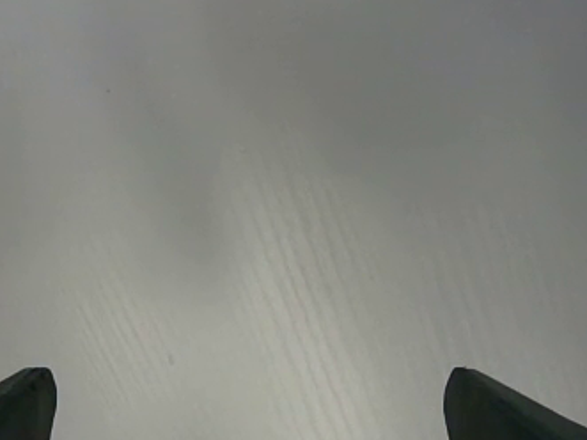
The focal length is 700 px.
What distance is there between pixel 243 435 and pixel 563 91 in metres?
0.163

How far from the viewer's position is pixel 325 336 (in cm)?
24.1

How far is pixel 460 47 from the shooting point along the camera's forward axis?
207 mm

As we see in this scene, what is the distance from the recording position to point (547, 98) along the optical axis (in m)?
0.204

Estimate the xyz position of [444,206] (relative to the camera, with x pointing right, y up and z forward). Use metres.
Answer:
(0.046, 0.004, 0.219)

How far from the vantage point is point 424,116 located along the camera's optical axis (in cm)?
21.5

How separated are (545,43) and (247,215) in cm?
10.4

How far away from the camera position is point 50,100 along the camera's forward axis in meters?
0.249

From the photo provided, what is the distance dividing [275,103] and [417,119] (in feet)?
0.147

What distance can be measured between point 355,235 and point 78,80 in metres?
0.110

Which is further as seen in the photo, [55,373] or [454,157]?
[55,373]

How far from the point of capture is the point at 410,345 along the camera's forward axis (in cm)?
23.3

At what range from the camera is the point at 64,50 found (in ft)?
0.797

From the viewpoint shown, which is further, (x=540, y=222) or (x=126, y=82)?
(x=126, y=82)

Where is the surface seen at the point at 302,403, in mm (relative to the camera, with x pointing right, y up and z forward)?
(3, -67, 251)

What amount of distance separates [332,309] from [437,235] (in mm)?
44

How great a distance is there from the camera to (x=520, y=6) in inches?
7.89

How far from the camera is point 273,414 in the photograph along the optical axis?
0.838 ft

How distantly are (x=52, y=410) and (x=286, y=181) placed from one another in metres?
0.113

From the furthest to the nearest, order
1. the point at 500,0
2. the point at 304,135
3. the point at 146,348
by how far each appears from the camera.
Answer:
the point at 146,348, the point at 304,135, the point at 500,0

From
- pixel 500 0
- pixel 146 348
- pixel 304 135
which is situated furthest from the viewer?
pixel 146 348

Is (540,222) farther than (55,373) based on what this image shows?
No

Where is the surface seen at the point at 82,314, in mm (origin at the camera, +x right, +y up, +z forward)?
(-84, -37, 269)
